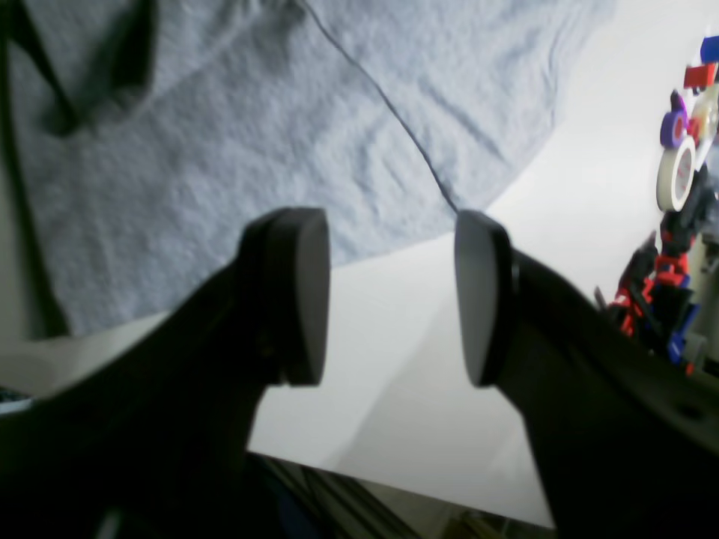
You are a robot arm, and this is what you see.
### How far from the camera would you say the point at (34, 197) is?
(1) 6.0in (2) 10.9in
1

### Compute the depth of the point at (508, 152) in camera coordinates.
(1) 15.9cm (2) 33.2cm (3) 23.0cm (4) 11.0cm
2

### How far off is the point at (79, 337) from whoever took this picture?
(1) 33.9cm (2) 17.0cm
2

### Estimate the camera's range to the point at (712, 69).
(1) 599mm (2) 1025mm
1

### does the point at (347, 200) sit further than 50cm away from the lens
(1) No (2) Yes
1

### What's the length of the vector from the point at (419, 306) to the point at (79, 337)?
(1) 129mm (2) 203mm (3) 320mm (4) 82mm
2

